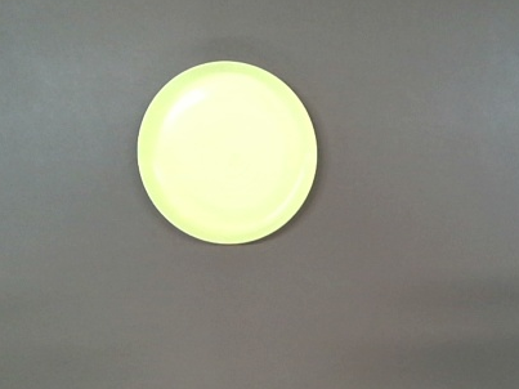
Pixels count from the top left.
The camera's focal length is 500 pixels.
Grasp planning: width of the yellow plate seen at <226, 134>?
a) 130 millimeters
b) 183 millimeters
b)
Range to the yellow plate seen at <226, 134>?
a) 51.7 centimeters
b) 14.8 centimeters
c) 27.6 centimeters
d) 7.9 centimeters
a)
